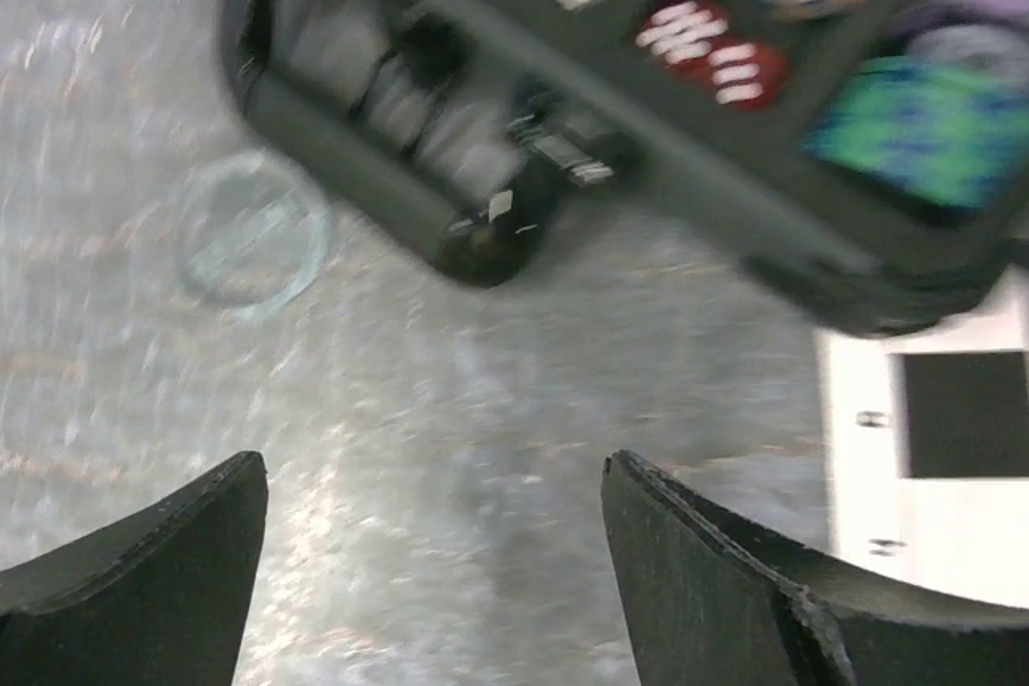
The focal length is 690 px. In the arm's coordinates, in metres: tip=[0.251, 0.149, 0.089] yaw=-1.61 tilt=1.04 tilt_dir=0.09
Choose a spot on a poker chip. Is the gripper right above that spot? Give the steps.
Poker chip: pixel (988, 48)
Going straight down, the gripper lands at: (486, 471)
Error right in the picture ≈ 0.123 m
Error up in the picture ≈ 0.093 m
Picture right, in the arm's axes = (cos(yaw), sin(yaw)) = (cos(-1.61), sin(-1.61)) = (-0.039, -0.999)
Picture up, in the arm's axes = (-sin(yaw), cos(yaw)) = (0.999, -0.039)
Move = error right × picture right + error up × picture up = 0.123 × (-0.039, -0.999) + 0.093 × (0.999, -0.039) = (0.088, -0.127) m
Goal = tip + move = (0.251, 0.149) + (0.088, -0.127) = (0.339, 0.022) m
Distance to move = √(0.088² + (-0.127)²) = 0.155 m
Lined up (within 0.02 m)? 0.155 ≥ 0.02, so no
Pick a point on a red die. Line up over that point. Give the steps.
Red die: pixel (742, 75)
Going straight down, the gripper lands at: (486, 471)
Error right in the picture ≈ 0.073 m
Error up in the picture ≈ 0.098 m
Picture right, in the arm's axes = (cos(yaw), sin(yaw)) = (cos(-1.61), sin(-1.61)) = (-0.039, -0.999)
Picture up, in the arm's axes = (-sin(yaw), cos(yaw)) = (0.999, -0.039)
Move = error right × picture right + error up × picture up = 0.073 × (-0.039, -0.999) + 0.098 × (0.999, -0.039) = (0.095, -0.077) m
Goal = tip + move = (0.251, 0.149) + (0.095, -0.077) = (0.346, 0.072) m
Distance to move = √(0.095² + (-0.077)²) = 0.122 m
Lined up before moving (within 0.02 m)? 0.122 ≥ 0.02, so no
